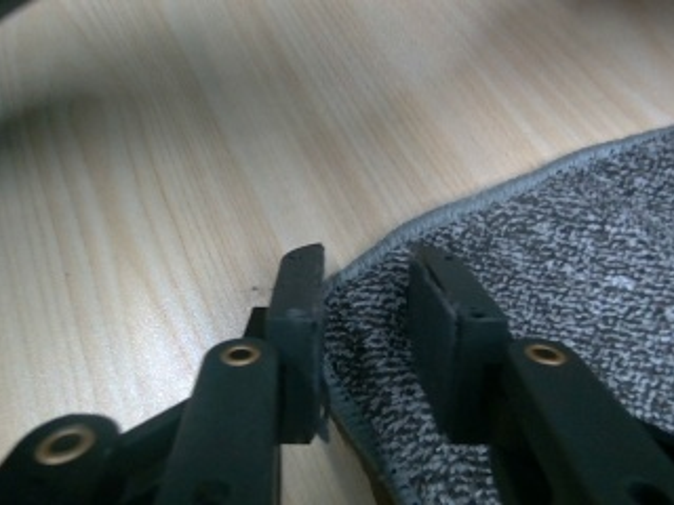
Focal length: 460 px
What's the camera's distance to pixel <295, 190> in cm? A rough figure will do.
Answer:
15 cm
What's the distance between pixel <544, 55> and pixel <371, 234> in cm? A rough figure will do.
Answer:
10 cm
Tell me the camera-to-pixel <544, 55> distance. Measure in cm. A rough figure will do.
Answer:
17 cm
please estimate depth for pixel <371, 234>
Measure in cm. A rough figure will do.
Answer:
14 cm
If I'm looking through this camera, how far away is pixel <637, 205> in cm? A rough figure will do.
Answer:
15 cm
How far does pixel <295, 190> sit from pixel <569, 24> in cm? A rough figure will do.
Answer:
12 cm
